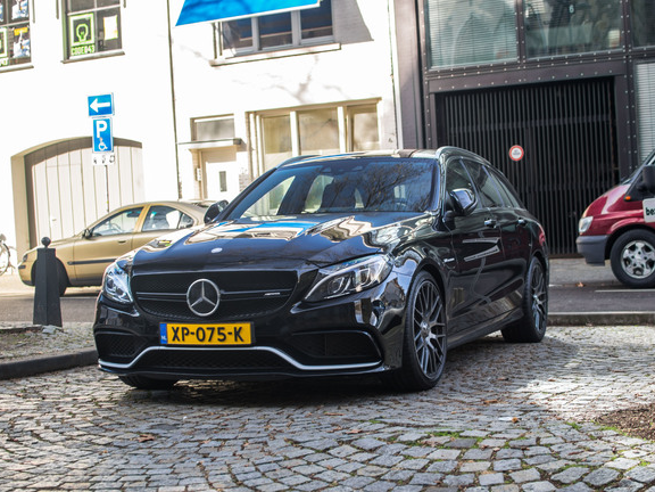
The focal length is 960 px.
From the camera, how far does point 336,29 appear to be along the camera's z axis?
64.6 ft

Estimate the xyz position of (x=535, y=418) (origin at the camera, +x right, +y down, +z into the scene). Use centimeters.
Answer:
(100, 83, 461)

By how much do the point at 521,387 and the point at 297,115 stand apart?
1529 cm

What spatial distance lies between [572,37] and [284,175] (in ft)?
42.2

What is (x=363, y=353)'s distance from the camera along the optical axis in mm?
5229

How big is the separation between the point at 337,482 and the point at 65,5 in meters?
20.4

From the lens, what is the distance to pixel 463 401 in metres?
5.23

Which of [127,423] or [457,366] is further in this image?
[457,366]

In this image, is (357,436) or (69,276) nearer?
(357,436)

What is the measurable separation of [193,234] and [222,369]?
106cm

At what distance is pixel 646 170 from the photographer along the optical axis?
434 inches

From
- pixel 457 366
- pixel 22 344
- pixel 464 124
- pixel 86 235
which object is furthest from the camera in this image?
pixel 464 124

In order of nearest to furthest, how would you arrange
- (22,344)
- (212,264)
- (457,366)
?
(212,264) < (457,366) < (22,344)

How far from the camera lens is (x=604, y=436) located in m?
4.10

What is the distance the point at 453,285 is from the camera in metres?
6.12

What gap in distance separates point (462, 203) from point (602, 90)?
13173 millimetres

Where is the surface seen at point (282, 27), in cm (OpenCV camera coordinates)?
(-95, -460, 2032)

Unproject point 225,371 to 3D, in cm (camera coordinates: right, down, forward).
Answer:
(-56, 69, 532)

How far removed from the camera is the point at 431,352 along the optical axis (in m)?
5.72

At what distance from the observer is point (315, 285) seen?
17.0 ft

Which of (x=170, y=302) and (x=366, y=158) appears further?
(x=366, y=158)

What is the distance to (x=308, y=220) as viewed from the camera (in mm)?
6025

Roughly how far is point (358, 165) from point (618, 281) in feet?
27.0
